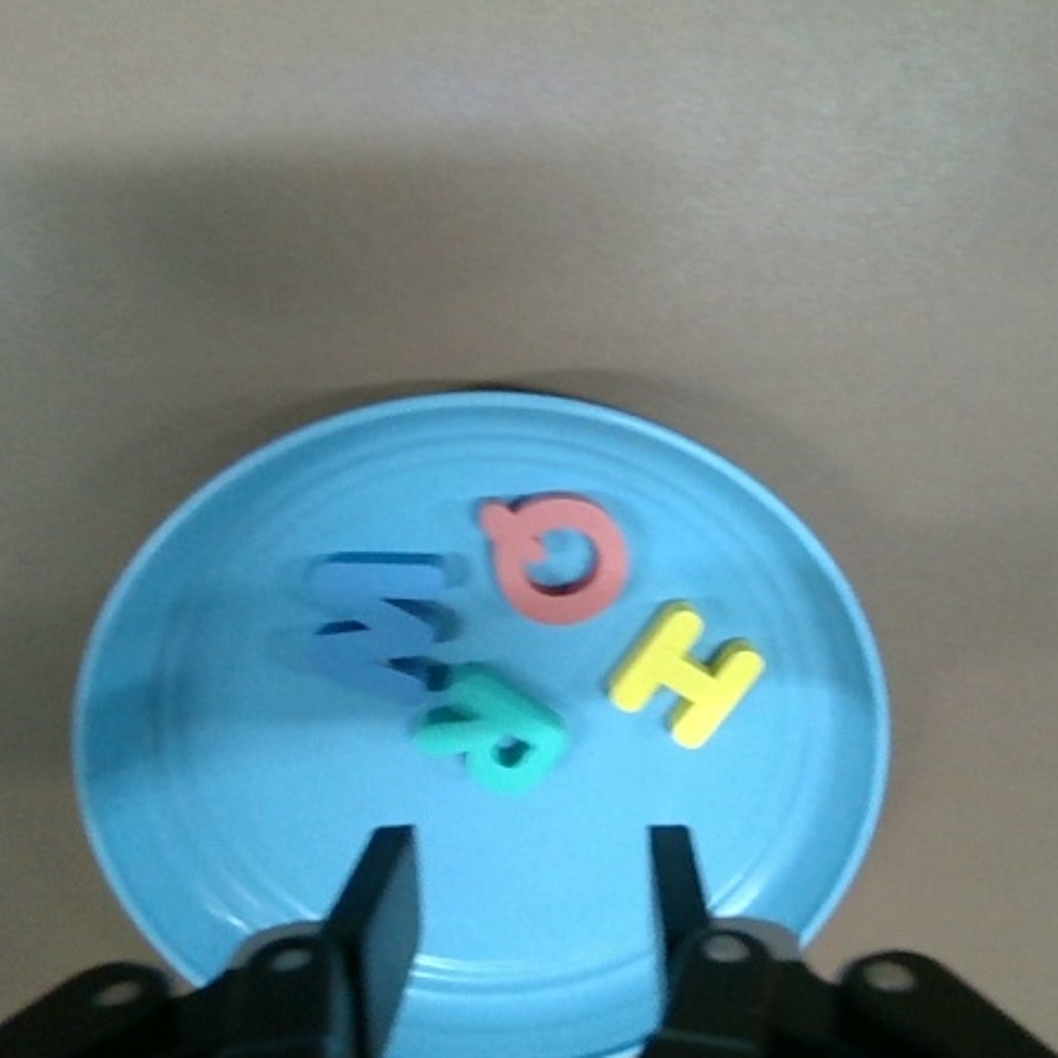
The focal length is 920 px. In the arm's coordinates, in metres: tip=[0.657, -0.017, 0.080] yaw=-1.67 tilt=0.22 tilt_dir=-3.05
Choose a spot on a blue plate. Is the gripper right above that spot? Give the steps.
Blue plate: pixel (241, 773)
Spot straight below the gripper: (533, 666)
Offset right in the image: about -0.078 m
Offset up in the image: about -0.027 m
Image right, in the arm's axes = (cos(yaw), sin(yaw)) = (cos(-1.67), sin(-1.67)) = (-0.099, -0.995)
Image up, in the arm's axes = (-sin(yaw), cos(yaw)) = (0.995, -0.099)
Move = offset right * image right + offset up * image up = -0.078 * (-0.099, -0.995) + (-0.027) * (0.995, -0.099) = (-0.019, 0.080) m
New position = tip + move = (0.657, -0.017) + (-0.019, 0.080) = (0.638, 0.063) m
Distance to move = sqrt((-0.019)^2 + 0.080^2) = 0.082 m
Lined up (within 0.02 m)? 0.082 >= 0.02, so no
